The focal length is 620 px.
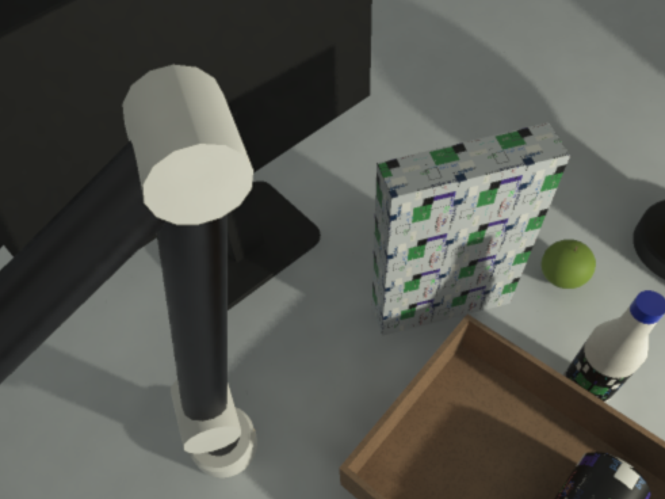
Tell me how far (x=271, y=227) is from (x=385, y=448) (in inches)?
15.26

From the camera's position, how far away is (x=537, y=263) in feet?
3.085

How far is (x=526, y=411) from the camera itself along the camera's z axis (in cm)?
80.8

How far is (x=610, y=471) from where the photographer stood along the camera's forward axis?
689mm

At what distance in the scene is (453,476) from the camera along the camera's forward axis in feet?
2.501

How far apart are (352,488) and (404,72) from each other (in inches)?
30.81

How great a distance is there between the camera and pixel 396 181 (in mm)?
644

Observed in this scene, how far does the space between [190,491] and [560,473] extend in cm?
45.7

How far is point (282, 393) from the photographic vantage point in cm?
83.4

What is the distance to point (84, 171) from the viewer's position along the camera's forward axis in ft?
2.218

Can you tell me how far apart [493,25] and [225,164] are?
105.9 centimetres

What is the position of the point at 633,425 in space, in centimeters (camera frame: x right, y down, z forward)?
(34.3, 20.1, 72.2)

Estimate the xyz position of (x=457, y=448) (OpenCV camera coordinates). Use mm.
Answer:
(157, 251, 782)

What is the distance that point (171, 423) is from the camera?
2.669 ft

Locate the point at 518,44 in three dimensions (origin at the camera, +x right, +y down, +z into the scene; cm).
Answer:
(35.3, -39.2, 122.8)

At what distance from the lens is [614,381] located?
72.2 cm
